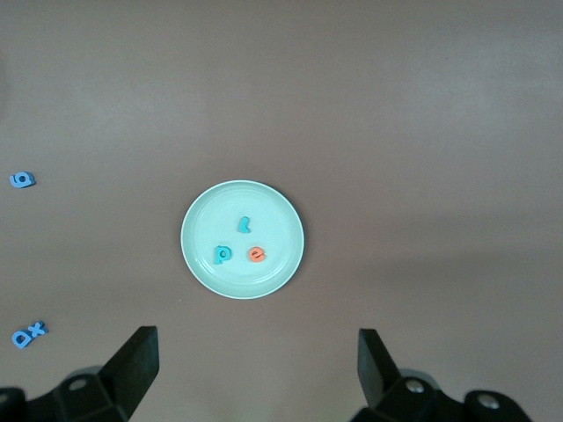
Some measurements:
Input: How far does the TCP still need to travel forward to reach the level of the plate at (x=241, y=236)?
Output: 405 millimetres
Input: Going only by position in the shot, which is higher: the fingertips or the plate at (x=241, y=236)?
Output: The plate at (x=241, y=236)
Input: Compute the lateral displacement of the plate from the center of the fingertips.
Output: Left by 56 millimetres
